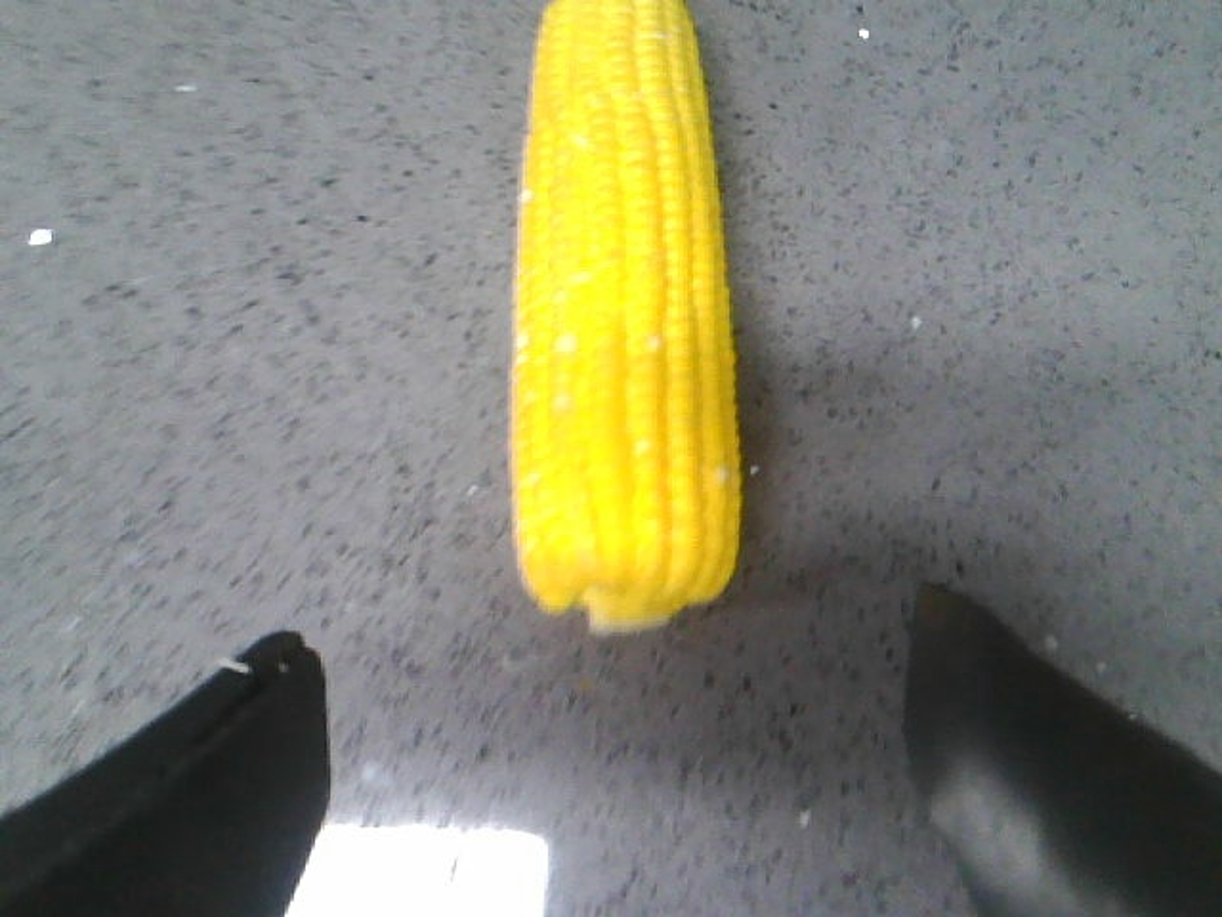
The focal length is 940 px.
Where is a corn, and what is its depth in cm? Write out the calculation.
Pixel: (625, 425)
Opposite edges: (516, 316), (728, 316)
Size in the image = 728 - 516 = 212 px
Actual size ≈ 4.7 cm
Depth = focal length × actual size / size in the image = 940 × 4.7 / 212 = 20.8 cm
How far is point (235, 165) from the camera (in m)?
0.256
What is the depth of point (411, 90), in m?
0.263
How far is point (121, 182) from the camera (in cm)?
25.4
